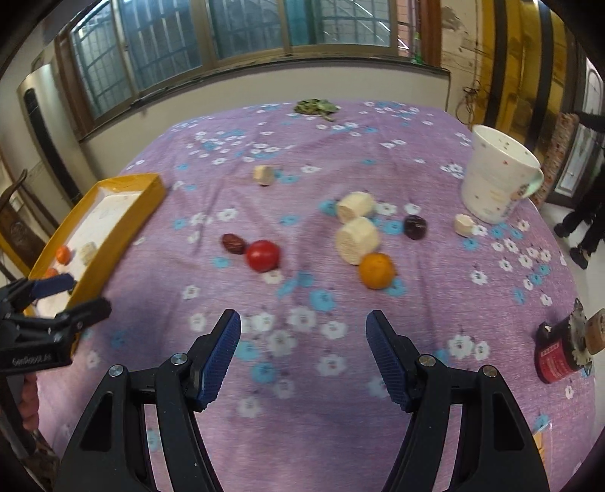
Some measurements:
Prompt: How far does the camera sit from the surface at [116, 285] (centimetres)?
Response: 22.8

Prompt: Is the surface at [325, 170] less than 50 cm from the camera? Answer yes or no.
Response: Yes

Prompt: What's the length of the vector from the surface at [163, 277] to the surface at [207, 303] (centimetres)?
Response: 7.3

